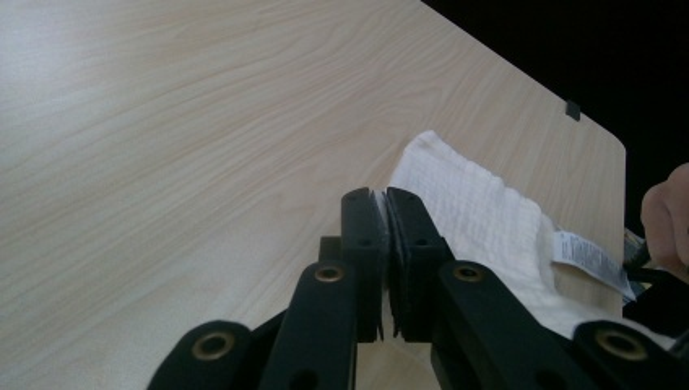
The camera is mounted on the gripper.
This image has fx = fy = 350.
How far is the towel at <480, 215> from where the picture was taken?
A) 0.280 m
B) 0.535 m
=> A
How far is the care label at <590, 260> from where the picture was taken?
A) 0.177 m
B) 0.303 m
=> B
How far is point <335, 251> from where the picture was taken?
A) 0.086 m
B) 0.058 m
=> A
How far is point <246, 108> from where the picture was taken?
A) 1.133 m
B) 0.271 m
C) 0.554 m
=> B
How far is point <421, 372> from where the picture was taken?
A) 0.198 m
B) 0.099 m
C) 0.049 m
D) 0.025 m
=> A
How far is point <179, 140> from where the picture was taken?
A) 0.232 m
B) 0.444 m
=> A
